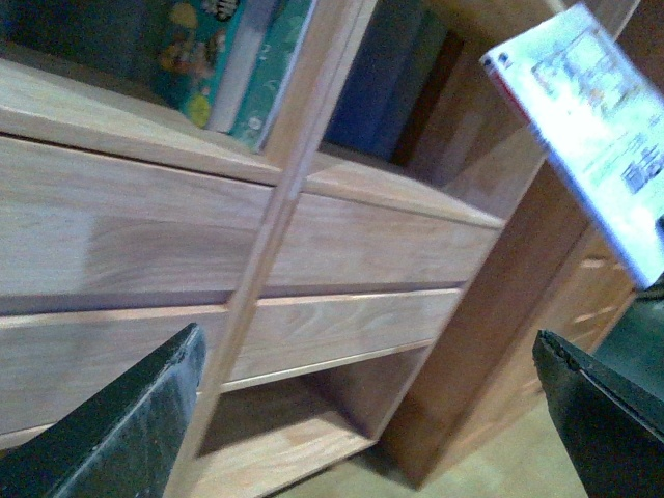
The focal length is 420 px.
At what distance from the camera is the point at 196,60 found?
47.4 cm

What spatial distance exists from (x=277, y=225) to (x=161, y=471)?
1.279 ft

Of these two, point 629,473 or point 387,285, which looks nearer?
point 629,473

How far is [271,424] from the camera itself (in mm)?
956

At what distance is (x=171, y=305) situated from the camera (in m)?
0.444

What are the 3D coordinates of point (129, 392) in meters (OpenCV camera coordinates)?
(-0.036, 0.025, 0.073)

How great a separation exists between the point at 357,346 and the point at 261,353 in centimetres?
21.5

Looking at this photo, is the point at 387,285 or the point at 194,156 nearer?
the point at 194,156

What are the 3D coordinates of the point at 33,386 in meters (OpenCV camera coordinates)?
(-0.277, 0.123, 0.382)

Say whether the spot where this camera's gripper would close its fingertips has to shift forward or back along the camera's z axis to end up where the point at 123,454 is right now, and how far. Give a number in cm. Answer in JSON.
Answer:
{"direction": "back", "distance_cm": 3.3}

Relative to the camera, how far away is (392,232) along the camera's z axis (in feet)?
2.032

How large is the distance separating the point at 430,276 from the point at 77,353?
0.574 metres

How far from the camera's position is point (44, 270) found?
0.332 metres

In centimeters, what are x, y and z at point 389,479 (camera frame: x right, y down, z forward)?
(15.3, 59.3, 108.4)

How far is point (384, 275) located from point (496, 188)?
37.2 cm

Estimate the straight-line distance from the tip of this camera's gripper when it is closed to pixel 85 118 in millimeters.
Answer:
316

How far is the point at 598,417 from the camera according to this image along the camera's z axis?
0.080 metres

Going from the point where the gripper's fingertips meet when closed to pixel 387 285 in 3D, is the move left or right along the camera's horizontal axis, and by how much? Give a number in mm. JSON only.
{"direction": "right", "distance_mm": 86}

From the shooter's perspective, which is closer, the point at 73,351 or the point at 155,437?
the point at 155,437

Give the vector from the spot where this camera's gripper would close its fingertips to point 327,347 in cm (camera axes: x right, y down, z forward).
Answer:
(-1.6, 12.9, 57.3)

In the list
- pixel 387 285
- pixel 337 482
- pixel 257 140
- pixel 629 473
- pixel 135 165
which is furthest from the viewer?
pixel 337 482

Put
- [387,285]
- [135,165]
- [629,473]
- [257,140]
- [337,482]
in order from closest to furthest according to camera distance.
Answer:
1. [629,473]
2. [135,165]
3. [257,140]
4. [387,285]
5. [337,482]

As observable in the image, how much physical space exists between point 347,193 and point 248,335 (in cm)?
22.3

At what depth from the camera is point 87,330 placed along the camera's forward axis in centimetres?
38.4

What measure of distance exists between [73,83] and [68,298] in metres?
0.212

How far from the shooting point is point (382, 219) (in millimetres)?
588

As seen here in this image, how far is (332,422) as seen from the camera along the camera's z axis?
1.052 meters
